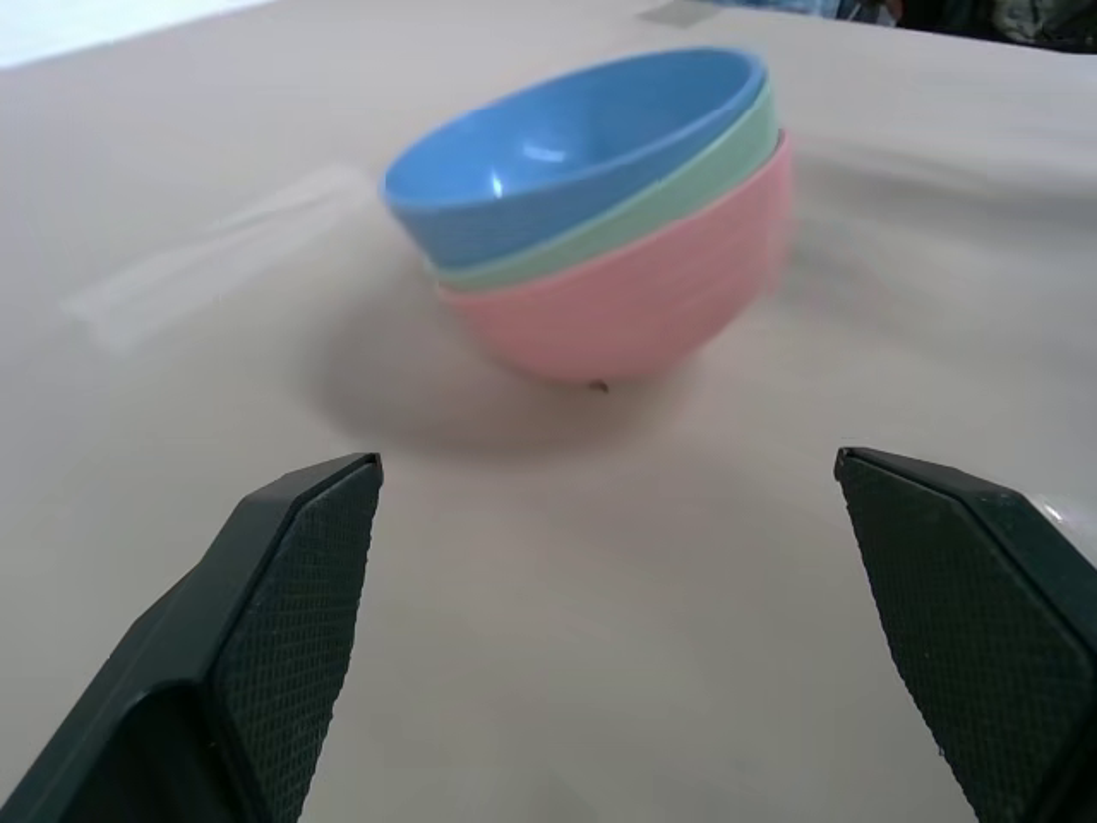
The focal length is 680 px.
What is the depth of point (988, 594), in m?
0.069
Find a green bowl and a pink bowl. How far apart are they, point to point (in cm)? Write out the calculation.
Green bowl: pixel (744, 146), depth ≈ 19.8 cm
Pink bowl: pixel (623, 316), depth ≈ 21.1 cm
Difference in the image plane ≈ 6.0 cm
Depth difference = 21.1 - 19.8 = 1.3 cm
Total distance = sqrt(difference in the image plane^2 + depth difference^2) = sqrt(6.0^2 + 1.3^2) = 6.1 cm
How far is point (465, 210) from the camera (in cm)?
20.3
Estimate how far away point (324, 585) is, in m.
0.077
